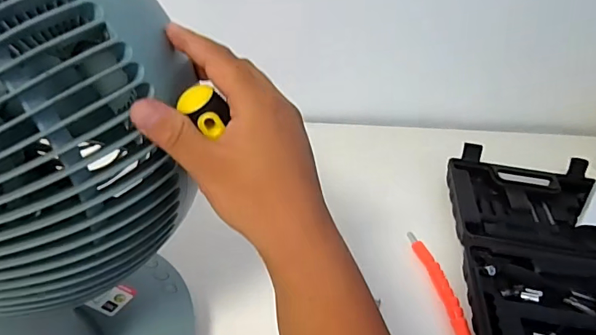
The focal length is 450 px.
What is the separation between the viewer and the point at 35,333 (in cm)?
32.1

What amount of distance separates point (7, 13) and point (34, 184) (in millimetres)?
76

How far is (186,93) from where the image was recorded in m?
0.245

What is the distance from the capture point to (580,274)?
0.509 meters

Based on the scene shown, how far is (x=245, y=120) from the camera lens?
23.4cm

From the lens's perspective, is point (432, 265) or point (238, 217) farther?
point (432, 265)

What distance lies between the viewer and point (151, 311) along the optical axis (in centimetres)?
39.7

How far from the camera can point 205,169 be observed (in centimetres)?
23.0

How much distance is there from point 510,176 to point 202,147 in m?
0.545

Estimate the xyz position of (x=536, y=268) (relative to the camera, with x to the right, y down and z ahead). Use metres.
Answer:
(0.266, 0.113, 0.502)

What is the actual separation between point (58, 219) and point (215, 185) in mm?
78

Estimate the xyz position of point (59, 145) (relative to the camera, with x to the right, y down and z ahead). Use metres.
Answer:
(-0.110, -0.010, 0.207)

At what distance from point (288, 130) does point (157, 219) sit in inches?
3.85

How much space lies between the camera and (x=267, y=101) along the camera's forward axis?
0.237 m

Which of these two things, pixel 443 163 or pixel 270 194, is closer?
pixel 270 194

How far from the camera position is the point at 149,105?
0.744 feet

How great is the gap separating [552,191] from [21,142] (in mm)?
637

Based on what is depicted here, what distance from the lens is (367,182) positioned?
701 mm

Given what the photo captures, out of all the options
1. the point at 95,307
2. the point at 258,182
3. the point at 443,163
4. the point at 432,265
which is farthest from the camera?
the point at 443,163

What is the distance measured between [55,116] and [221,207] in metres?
0.086

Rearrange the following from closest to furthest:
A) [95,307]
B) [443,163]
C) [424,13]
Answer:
[95,307] → [443,163] → [424,13]

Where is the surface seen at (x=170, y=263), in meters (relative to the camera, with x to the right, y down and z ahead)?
(-0.132, 0.100, 0.458)

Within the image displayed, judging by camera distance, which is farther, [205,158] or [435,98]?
[435,98]
